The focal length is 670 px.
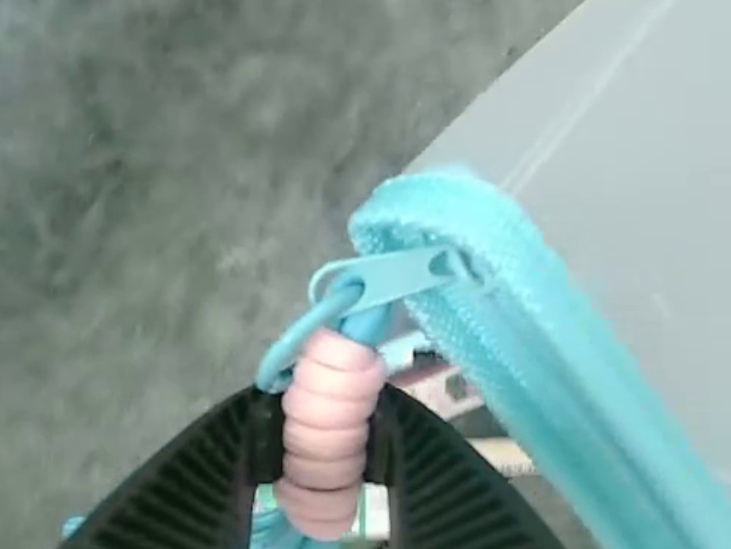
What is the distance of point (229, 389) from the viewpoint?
0.775 ft

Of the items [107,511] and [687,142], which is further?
[687,142]

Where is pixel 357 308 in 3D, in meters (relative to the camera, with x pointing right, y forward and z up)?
(-0.001, 0.113, -0.006)

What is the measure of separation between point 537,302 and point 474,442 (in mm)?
148

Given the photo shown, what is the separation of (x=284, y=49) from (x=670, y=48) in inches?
5.14

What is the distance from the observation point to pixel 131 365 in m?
0.232

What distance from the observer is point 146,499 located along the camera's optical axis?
0.309ft

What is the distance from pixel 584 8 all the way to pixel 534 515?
187 millimetres

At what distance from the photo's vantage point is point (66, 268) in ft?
0.741

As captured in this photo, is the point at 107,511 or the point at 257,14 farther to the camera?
the point at 257,14

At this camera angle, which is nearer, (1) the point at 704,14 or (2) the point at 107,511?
(2) the point at 107,511

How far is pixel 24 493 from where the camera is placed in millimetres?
236

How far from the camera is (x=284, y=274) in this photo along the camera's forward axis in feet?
0.760

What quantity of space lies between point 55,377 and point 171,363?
0.039 m

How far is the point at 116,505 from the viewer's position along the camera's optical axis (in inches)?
3.63

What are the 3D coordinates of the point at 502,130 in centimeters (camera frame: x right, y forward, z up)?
(4.7, 22.9, 4.9)

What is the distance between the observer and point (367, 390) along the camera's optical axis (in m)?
0.117

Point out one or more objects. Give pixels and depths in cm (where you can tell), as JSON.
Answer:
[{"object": "zip slider", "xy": [391, 278], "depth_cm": 11.1}, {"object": "pouch", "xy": [651, 159], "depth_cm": 23.3}, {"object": "blue zip band", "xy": [562, 384]}]
